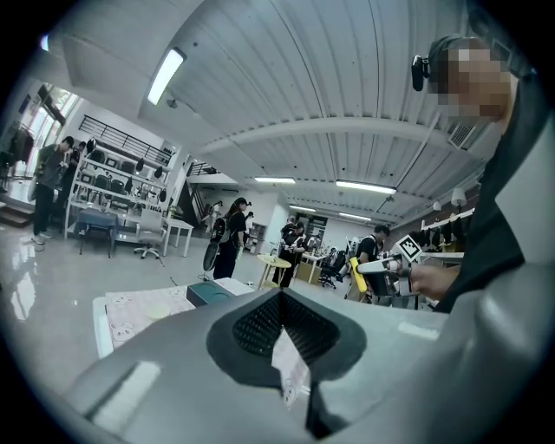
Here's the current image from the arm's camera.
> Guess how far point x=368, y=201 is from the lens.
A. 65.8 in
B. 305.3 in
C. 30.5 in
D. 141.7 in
D
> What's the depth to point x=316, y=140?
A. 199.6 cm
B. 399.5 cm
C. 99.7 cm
A
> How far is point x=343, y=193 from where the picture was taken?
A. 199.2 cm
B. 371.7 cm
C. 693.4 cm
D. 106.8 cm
B
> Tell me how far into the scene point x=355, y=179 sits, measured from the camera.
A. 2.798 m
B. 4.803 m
A
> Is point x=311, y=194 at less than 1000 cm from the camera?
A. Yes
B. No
A
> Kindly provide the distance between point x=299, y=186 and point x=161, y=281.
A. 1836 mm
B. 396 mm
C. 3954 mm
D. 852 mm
C
